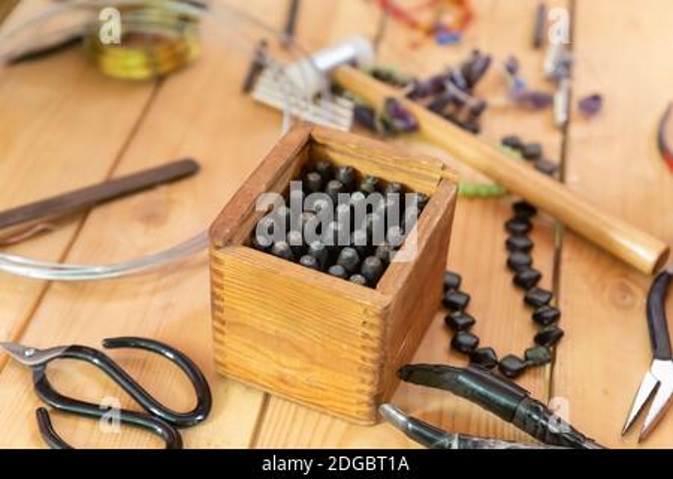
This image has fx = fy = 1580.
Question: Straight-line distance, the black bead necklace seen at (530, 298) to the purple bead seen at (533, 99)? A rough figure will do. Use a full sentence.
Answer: The black bead necklace seen at (530, 298) and the purple bead seen at (533, 99) sit about 165 millimeters from each other.

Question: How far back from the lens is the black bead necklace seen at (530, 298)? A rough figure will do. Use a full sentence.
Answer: As far as I can tell, the black bead necklace seen at (530, 298) is 731 millimeters from the camera.

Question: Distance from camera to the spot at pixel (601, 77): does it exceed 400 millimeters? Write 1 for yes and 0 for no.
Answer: 1

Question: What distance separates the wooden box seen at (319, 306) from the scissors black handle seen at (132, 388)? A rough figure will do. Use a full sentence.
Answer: Taking depth into account, the wooden box seen at (319, 306) and the scissors black handle seen at (132, 388) are 92 millimeters apart.

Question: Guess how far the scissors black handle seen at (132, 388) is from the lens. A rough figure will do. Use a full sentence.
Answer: The scissors black handle seen at (132, 388) sits 670 millimeters from the camera.

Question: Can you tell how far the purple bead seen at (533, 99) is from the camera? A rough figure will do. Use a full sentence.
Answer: The purple bead seen at (533, 99) lies at roughly 859 millimeters from the camera.

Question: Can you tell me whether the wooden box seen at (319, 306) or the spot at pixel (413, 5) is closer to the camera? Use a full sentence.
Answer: The wooden box seen at (319, 306) and the spot at pixel (413, 5) differ in depth, and the closer of them is the wooden box seen at (319, 306).

